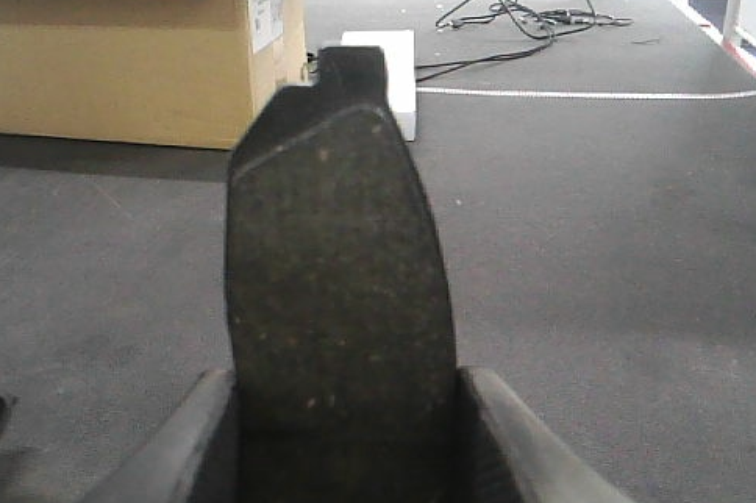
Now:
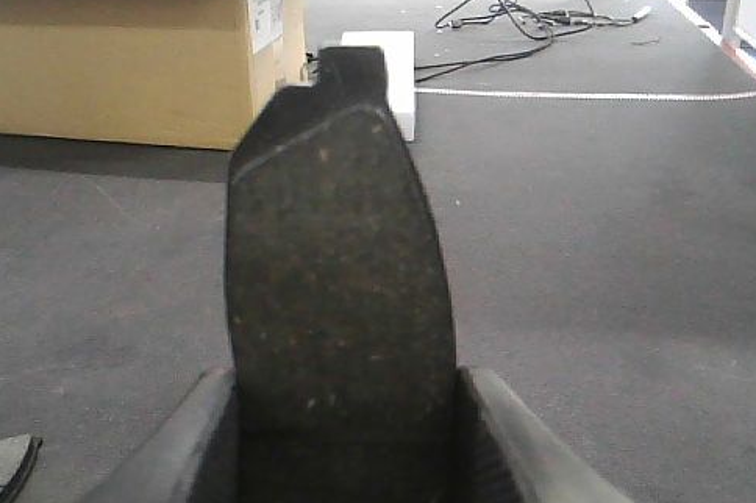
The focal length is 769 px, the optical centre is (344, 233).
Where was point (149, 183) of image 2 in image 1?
[149, 183]
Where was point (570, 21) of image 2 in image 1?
[571, 20]
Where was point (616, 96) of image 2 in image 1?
[617, 95]
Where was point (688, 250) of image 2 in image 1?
[689, 249]
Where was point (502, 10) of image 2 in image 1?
[502, 9]
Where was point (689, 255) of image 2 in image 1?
[690, 254]
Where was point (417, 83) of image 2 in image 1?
[418, 82]
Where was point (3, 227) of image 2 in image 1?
[3, 227]
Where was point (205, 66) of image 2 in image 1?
[205, 65]
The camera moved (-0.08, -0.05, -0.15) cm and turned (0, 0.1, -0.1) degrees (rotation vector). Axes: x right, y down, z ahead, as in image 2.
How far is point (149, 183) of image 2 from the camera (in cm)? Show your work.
Match in image 1: (149, 183)
Lens distortion: small
Corrected for the turn = (149, 183) rotated by (0, -0.1, 0.1) degrees = (148, 183)
Disparity in x = 148 - 149 = -1 px, too small to triangulate
Depth by eye: about 101.1 cm
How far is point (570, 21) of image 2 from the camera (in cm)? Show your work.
Match in image 1: (571, 20)
Lens distortion: small
Corrected for the turn = (571, 20) rotated by (0, -0.1, 0.1) degrees = (570, 21)
Disparity in x = 570 - 570 = 0 px, too small to triangulate
Depth by eye: about 189.4 cm
